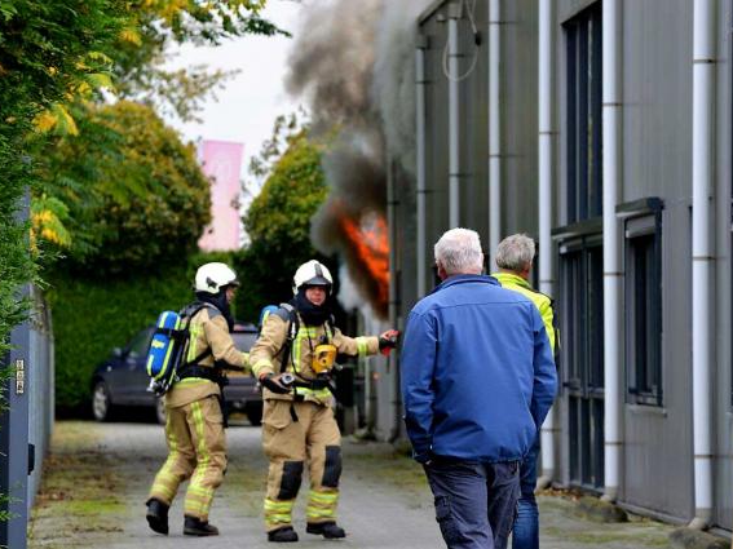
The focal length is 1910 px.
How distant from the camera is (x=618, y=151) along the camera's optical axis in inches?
578

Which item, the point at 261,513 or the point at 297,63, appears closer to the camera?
the point at 261,513

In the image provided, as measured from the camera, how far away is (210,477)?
41.9ft

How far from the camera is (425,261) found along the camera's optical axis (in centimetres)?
2245

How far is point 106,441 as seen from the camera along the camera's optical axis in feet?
82.0

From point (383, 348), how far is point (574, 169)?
4926 millimetres

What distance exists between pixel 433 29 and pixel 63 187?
674 cm

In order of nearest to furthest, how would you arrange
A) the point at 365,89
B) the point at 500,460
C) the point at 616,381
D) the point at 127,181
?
1. the point at 500,460
2. the point at 616,381
3. the point at 127,181
4. the point at 365,89

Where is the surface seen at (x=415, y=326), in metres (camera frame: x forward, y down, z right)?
(7.55, 0.20, 0.19)

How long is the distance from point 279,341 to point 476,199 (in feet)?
25.4

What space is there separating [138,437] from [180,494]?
9.26 metres

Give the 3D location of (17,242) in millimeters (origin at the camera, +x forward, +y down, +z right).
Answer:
(6018, -102, -1103)

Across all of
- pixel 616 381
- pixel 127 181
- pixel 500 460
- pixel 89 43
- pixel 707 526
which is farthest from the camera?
pixel 127 181

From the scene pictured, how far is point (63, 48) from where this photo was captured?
5773 mm

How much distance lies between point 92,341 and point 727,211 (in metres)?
21.1

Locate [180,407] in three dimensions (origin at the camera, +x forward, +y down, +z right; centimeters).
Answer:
(1293, 90, -126)

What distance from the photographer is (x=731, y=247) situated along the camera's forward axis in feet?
39.8

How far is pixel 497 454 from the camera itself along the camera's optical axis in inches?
296

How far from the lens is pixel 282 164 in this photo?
119 feet

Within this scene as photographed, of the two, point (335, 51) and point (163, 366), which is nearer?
point (163, 366)

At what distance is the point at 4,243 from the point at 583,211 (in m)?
10.6

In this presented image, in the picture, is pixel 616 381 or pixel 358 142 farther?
pixel 358 142

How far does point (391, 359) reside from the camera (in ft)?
81.9
